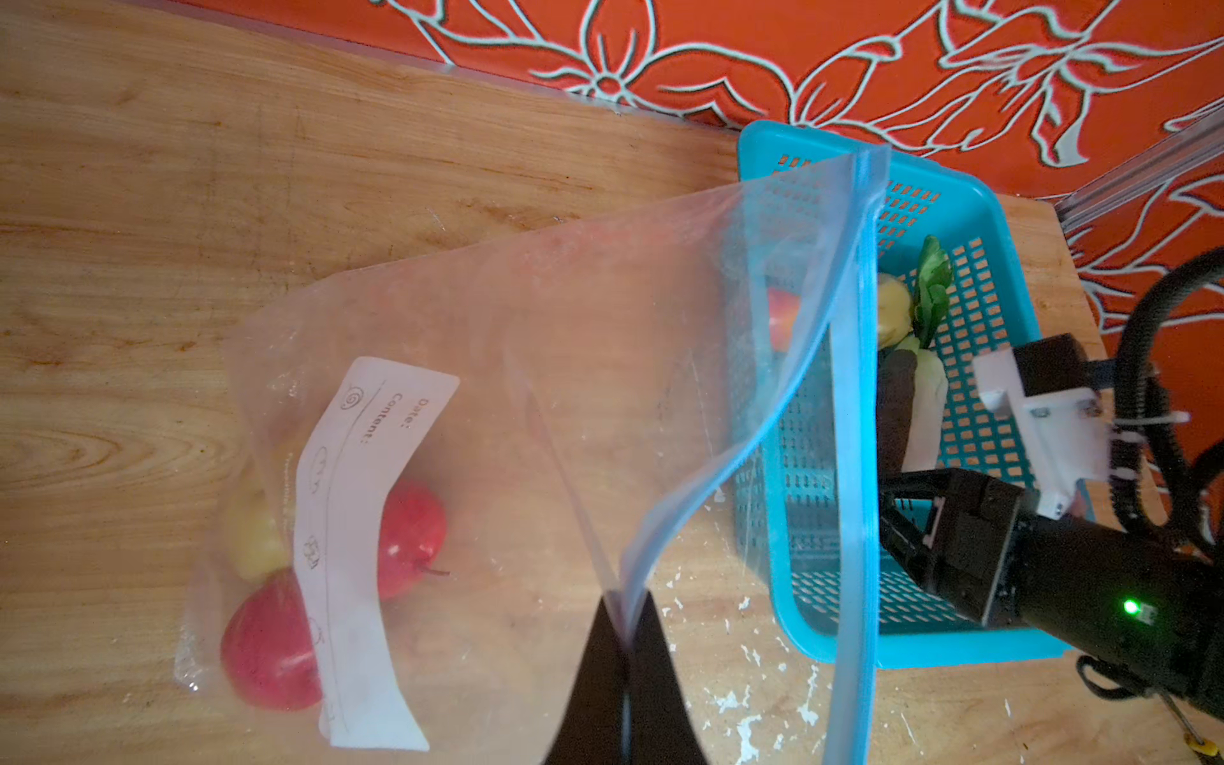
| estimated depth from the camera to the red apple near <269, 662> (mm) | 206 |
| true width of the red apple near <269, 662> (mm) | 44 |
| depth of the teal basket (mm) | 399 |
